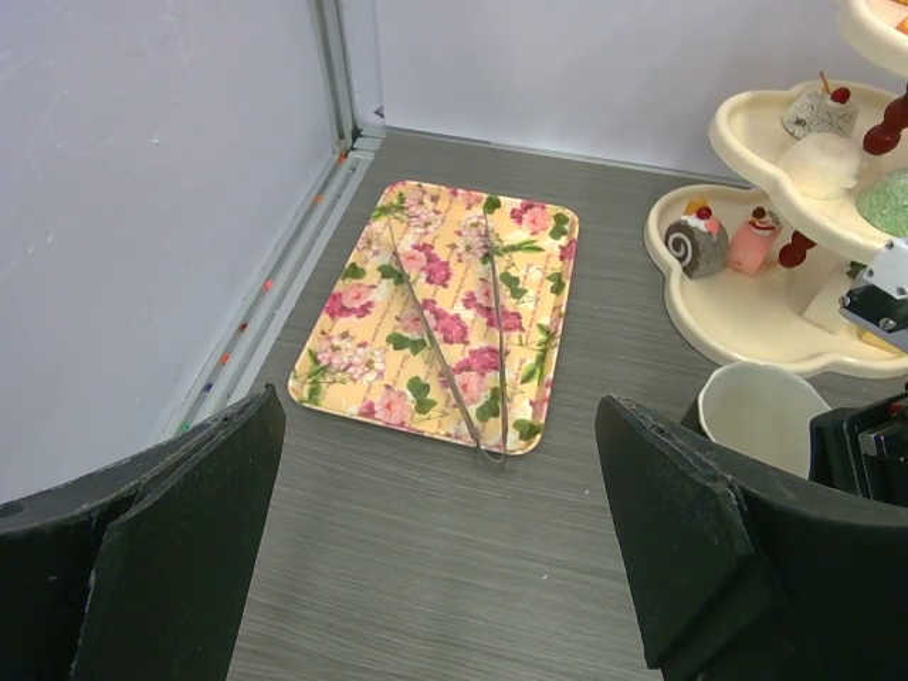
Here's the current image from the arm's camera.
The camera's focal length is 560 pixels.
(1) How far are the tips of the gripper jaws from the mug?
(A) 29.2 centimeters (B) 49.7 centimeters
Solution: A
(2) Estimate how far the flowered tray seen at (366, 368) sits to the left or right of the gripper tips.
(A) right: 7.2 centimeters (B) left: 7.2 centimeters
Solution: B
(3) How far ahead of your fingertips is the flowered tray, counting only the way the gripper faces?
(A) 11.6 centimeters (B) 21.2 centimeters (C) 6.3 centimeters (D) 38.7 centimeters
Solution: B
